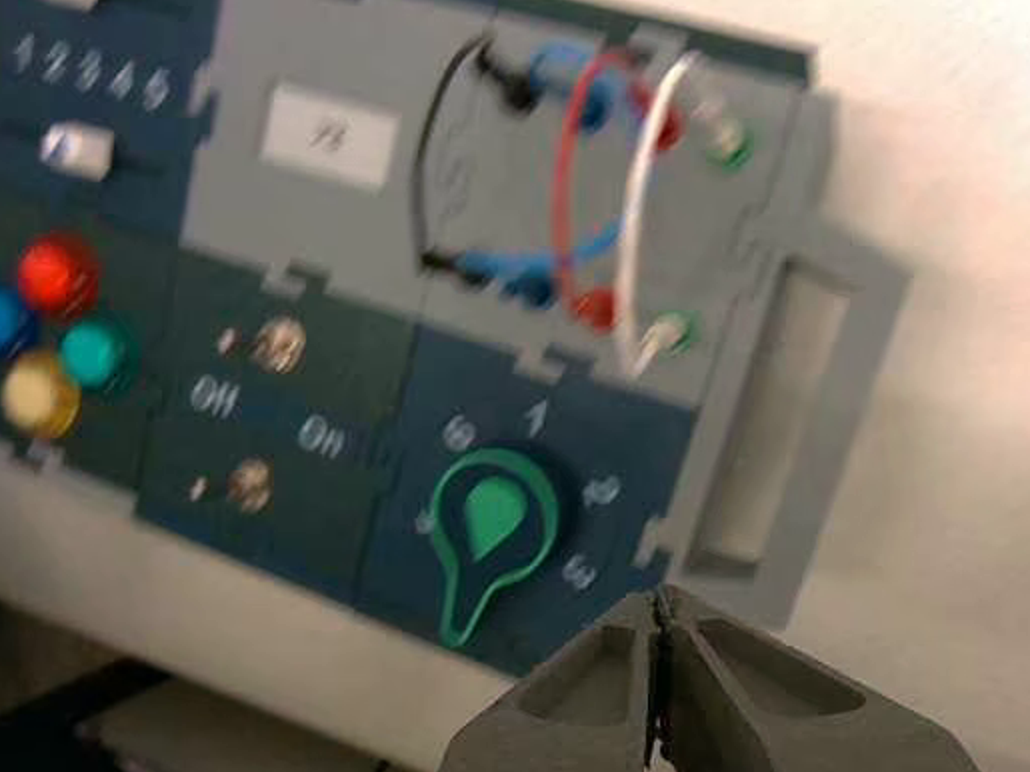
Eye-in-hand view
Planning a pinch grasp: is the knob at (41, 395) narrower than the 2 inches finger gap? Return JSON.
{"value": true}
